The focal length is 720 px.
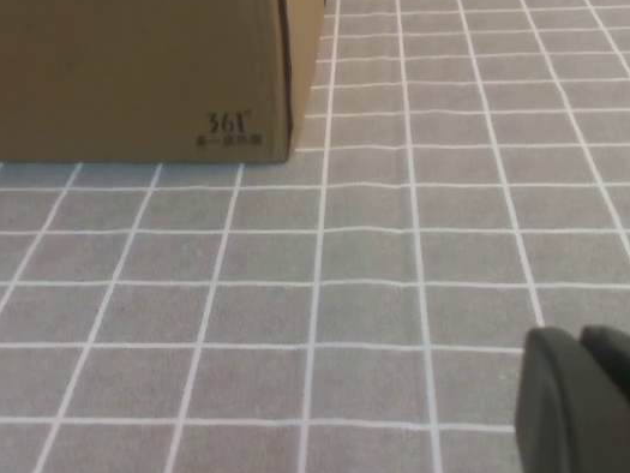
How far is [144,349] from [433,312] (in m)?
0.127

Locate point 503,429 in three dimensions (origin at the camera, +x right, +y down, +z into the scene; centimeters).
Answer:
(7.0, 7.2, 27.2)

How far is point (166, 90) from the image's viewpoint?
0.387m

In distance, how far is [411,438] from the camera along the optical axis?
269 mm

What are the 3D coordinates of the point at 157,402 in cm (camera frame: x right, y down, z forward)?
(-6.2, 6.6, 28.5)

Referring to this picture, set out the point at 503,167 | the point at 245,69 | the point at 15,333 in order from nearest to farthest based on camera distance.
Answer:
the point at 15,333 → the point at 245,69 → the point at 503,167

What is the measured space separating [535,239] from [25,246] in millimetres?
254

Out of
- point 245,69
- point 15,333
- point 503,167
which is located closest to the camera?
point 15,333

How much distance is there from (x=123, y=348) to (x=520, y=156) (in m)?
0.243

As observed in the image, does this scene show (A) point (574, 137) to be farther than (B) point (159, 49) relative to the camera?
Yes

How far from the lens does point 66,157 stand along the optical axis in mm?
422

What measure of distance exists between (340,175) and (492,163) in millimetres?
85

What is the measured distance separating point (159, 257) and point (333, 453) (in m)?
0.140

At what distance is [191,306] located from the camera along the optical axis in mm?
327

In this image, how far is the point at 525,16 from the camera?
1.838 feet

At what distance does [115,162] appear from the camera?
0.423 metres

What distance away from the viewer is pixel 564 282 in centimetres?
33.3

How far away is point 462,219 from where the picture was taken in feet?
1.216

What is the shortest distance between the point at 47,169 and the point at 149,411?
7.74 inches

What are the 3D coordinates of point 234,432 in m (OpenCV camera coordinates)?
(-0.031, 0.075, 0.273)

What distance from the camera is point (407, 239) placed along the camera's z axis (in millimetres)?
359

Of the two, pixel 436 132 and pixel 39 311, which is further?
pixel 436 132

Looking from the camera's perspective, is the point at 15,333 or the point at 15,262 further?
the point at 15,262
